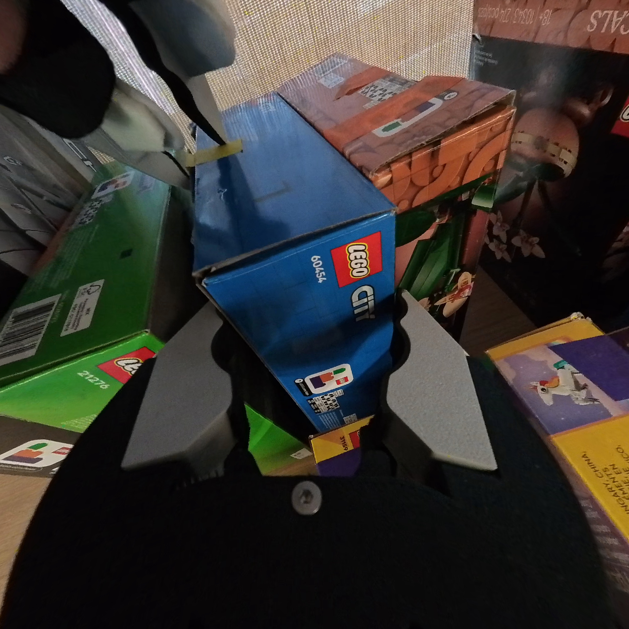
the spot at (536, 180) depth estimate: 22 cm
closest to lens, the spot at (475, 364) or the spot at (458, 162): the spot at (475, 364)
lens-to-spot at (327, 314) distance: 12 cm
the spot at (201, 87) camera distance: 14 cm
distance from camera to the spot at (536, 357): 11 cm
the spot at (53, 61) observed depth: 8 cm
